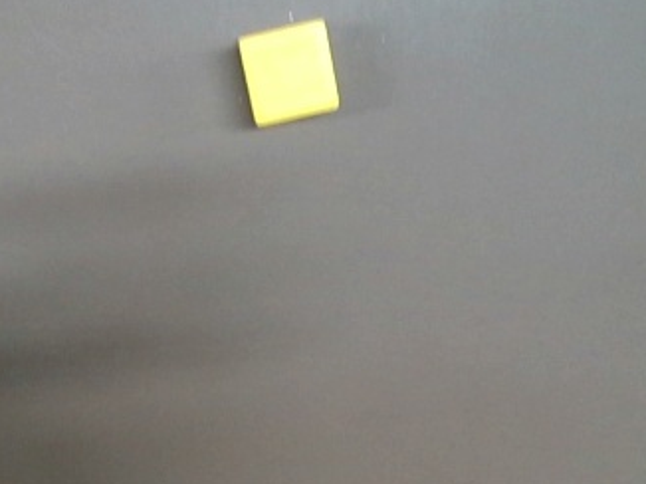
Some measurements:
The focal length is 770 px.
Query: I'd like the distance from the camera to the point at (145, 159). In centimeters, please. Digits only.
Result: 49.7
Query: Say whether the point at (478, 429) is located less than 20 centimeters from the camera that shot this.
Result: No.
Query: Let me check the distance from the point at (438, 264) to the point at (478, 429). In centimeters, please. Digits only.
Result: 13.1
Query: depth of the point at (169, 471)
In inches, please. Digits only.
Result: 21.8
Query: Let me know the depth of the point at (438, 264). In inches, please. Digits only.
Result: 21.0
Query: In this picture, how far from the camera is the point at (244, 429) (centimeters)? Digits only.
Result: 55.1
